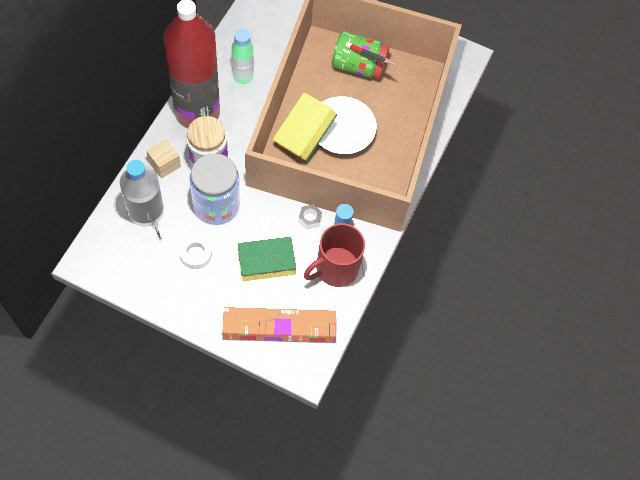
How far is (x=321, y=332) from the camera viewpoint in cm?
156.4

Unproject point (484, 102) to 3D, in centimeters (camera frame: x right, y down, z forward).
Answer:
(45.9, -38.4, 255.5)

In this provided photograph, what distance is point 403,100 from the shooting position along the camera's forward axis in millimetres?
1805

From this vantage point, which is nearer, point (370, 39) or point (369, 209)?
point (369, 209)

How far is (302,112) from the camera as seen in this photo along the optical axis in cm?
170.0

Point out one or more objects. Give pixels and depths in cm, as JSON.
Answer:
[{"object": "box", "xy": [279, 324], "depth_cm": 156.5}]

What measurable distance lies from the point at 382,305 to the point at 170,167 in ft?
2.602

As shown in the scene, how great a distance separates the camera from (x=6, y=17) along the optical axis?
1.488 m

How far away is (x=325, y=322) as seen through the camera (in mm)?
1572

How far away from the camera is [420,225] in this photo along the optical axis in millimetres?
2384

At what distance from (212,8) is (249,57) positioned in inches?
38.21

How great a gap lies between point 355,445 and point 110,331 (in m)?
0.648

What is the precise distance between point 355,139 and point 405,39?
237mm

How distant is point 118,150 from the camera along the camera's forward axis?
2.183 metres

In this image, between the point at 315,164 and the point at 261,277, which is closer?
the point at 261,277

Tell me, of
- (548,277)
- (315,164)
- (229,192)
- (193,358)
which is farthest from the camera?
(548,277)

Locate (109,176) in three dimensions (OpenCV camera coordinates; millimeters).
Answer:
(-506, -153, 2202)

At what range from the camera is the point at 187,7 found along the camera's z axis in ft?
4.872
